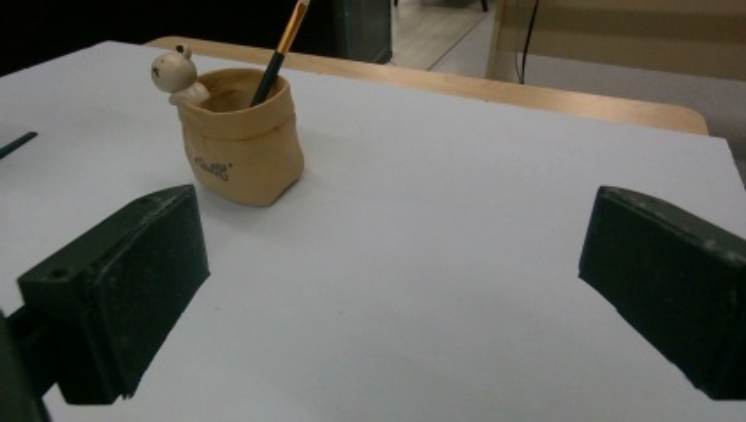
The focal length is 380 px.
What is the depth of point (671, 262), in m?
0.071
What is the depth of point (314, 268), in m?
0.233
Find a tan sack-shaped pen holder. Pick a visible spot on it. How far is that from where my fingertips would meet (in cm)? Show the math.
Where the fingertips would meet: pixel (402, 233), depth ≈ 11.2 cm
Tan sack-shaped pen holder: pixel (245, 153), depth ≈ 24.6 cm
Forward = object depth - fingertip depth = 24.6 - 11.2 = 13.4 cm
Right of the fingertips ≈ -9.0 cm
Down from the fingertips ≈ -4.3 cm
Total distance = √(forward² + right² + down²) = √(13.4² + (-9.0)² + (-4.3)²) = 16.7 cm
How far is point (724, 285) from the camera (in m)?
0.062
